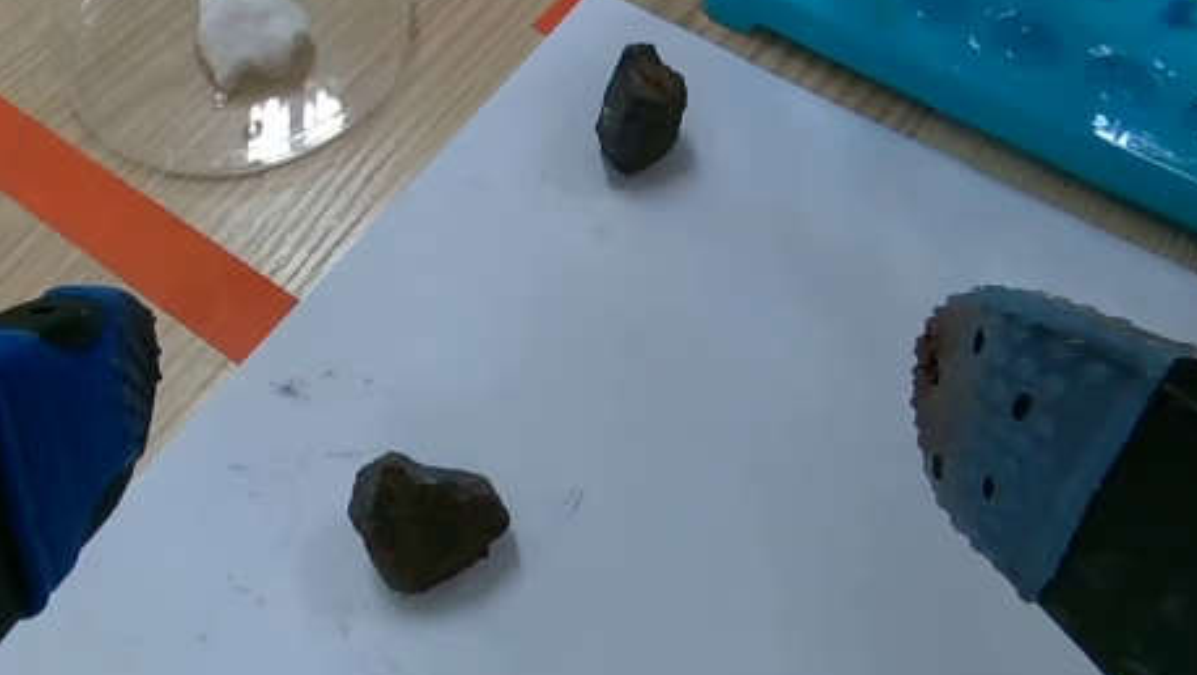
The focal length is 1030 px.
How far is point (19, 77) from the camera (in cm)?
26.4
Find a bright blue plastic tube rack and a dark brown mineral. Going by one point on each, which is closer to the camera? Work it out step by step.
Bright blue plastic tube rack: pixel (1135, 87), depth ~ 22.6 cm
Dark brown mineral: pixel (427, 524), depth ~ 18.2 cm
Compare the depths: 18.2 < 22.6
Closer to the camera: dark brown mineral
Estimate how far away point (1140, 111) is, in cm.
22.2
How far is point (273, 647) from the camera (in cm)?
19.0
